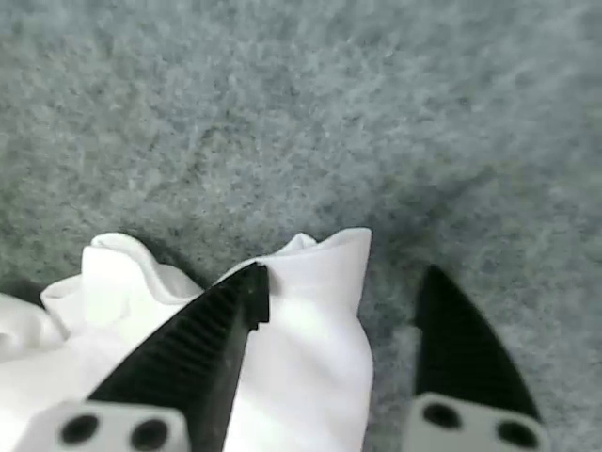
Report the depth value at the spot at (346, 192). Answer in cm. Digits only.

11.4

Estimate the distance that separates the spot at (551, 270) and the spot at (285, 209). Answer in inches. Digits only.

3.1

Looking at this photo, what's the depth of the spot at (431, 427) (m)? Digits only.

0.072

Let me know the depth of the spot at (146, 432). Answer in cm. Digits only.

7.3

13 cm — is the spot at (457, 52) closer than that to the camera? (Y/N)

Y

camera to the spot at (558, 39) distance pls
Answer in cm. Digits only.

9.0

